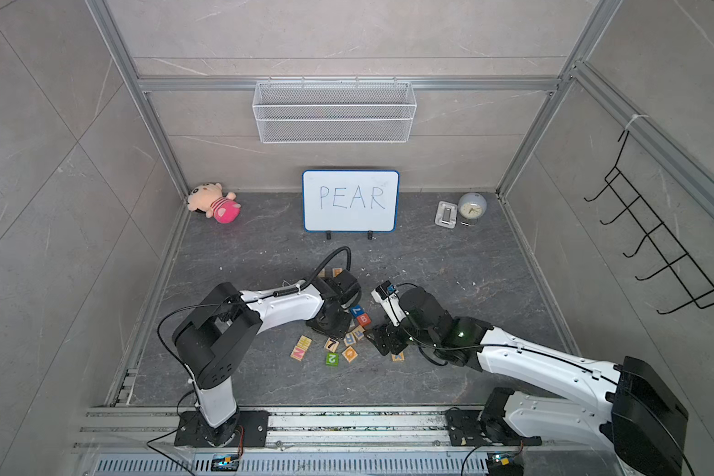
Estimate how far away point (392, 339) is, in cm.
71.3
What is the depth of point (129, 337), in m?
0.940
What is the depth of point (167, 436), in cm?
63.0
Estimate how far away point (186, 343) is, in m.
0.486
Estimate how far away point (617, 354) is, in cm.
80.3
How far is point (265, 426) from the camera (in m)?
0.755
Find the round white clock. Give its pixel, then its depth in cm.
(472, 205), 109.5 cm
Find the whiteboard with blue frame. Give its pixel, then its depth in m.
(355, 200), 1.048 m
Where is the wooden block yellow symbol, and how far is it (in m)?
(303, 342), 0.867 m
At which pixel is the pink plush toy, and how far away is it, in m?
(210, 198), 1.121 m
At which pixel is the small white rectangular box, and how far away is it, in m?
(446, 214), 1.144 m
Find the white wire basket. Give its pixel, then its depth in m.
(383, 114), 0.904 m
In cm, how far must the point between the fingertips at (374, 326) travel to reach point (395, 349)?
11.0
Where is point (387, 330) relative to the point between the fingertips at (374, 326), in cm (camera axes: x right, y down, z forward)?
1.5, -2.5, -10.6
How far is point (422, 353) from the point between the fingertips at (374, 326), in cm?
13.7
